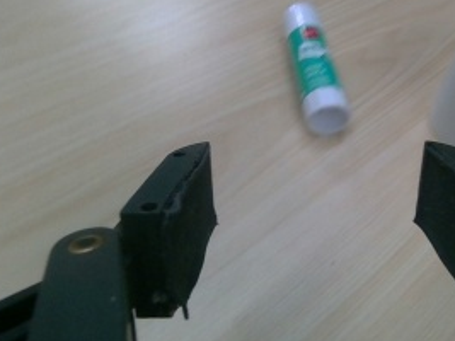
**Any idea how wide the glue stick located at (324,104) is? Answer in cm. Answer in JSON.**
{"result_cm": 2.1}

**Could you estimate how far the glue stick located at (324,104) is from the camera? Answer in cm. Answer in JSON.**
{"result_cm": 20.2}

